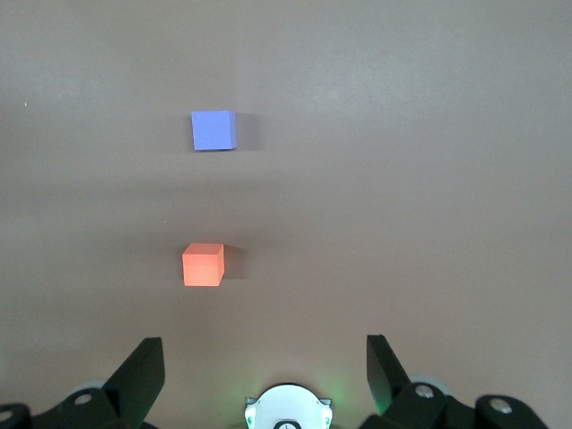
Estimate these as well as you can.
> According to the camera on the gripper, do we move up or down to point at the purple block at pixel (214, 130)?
up
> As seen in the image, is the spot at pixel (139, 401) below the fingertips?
yes
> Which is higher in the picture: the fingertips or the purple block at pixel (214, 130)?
the purple block at pixel (214, 130)
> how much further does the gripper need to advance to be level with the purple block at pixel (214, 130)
approx. 404 mm
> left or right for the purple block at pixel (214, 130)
left
